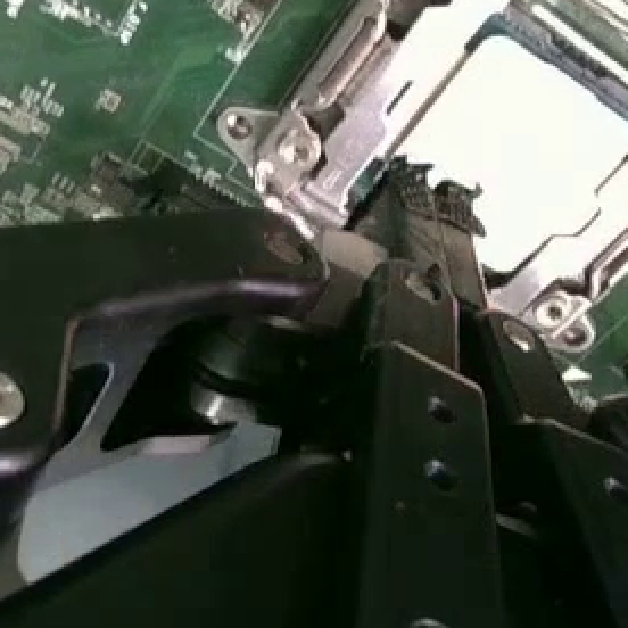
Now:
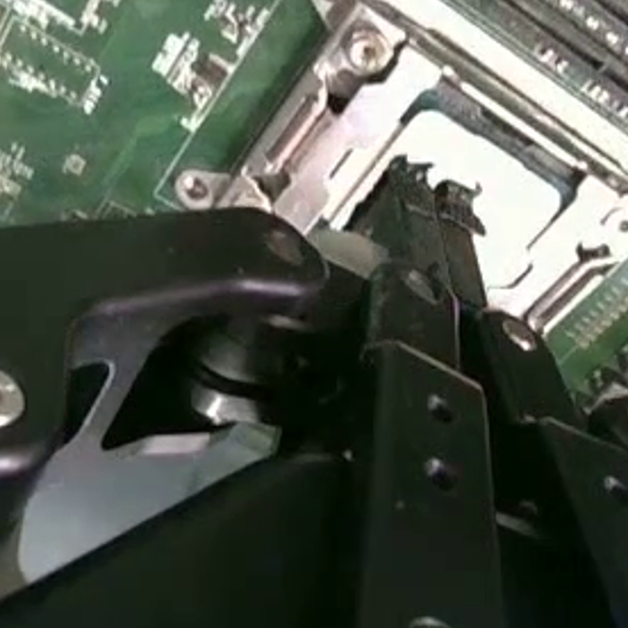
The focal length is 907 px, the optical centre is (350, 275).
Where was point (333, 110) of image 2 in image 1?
[392, 36]
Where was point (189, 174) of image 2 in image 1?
[233, 111]
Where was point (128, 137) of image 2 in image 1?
[167, 71]
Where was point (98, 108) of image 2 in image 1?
[136, 37]
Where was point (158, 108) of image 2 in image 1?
[201, 37]
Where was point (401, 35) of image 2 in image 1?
out of view
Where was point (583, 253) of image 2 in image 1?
out of view
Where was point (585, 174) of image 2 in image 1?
out of view
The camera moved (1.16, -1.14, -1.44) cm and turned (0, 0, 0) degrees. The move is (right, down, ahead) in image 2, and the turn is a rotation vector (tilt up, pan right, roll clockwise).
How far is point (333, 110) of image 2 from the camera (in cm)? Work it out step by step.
In image 1: (392, 36)
Lens distortion: small
With the camera's turn undone = (392, 36) rotated by (0, 0, 0) degrees = (392, 36)
Shift in y = 36 - 110 = -74 px
Pixels from centre = 36 - 275 = -239 px
Depth = (focal length × move down - pixels from centre × move ahead) / shift = (907 × (-1.14) - (-239) × (-1.44)) / (-74) = (-1033.98 - 344.16) / (-74) = -1378.14 / (-74) = 18.6 cm
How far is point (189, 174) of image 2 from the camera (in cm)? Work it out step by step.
In image 1: (233, 111)
Lens distortion: small
With the camera's turn undone = (233, 111) rotated by (0, 0, 0) degrees = (233, 111)
Shift in y = 111 - 174 = -63 px
Pixels from centre = 111 - 275 = -164 px
Depth = (focal length × move down - pixels from centre × move ahead) / shift = (907 × (-1.14) - (-164) × (-1.44)) / (-63) = (-1033.98 - 236.16) / (-63) = -1270.14 / (-63) = 20.2 cm
